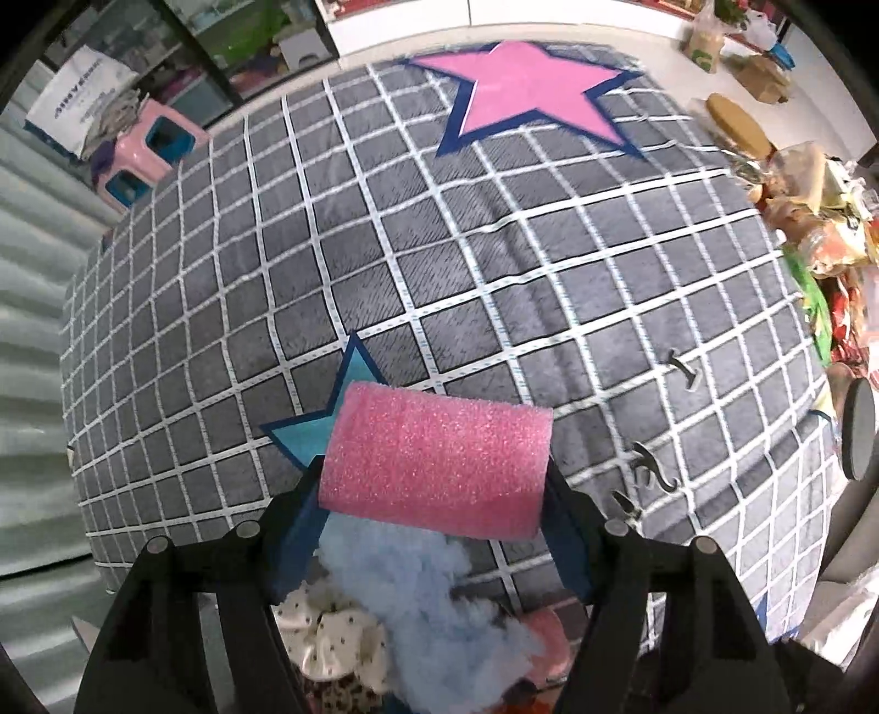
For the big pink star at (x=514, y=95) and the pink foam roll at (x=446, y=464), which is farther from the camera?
the big pink star
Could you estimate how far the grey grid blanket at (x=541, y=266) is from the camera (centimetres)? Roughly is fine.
17 cm
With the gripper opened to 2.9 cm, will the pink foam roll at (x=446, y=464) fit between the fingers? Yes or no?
no
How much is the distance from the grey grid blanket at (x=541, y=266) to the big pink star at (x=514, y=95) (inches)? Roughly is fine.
6 in
